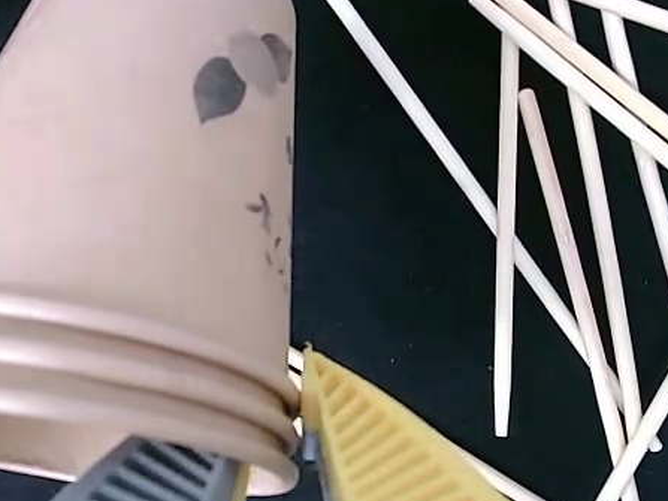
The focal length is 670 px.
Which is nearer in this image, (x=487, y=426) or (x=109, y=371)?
(x=109, y=371)

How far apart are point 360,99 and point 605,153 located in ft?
0.275

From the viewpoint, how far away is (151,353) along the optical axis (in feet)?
0.302

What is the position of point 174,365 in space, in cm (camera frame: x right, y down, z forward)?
(-2.2, 1.6, 9.3)

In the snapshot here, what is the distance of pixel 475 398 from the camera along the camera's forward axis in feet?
0.790

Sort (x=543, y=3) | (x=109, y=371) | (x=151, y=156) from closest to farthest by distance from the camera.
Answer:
1. (x=109, y=371)
2. (x=151, y=156)
3. (x=543, y=3)

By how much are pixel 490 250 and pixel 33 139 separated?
0.541ft

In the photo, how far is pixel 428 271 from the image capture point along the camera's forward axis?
23.8cm

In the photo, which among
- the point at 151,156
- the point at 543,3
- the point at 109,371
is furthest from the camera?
the point at 543,3

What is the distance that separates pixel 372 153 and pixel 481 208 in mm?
42

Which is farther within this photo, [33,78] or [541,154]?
[541,154]

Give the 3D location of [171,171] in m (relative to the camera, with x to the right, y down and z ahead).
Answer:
(-0.026, -0.013, 0.109)

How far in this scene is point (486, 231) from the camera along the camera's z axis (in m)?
0.235

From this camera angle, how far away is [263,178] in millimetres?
123

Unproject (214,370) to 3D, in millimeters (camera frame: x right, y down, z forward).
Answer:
(-18, 18, 99)

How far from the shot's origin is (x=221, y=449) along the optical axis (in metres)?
0.097

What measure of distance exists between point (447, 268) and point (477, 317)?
0.020 meters

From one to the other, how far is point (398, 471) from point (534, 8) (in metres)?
0.176

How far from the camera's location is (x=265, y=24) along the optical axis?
0.461ft

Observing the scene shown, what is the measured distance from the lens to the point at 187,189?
0.109 meters

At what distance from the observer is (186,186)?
4.30 inches

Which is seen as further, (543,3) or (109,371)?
(543,3)

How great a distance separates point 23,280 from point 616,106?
18.6 cm
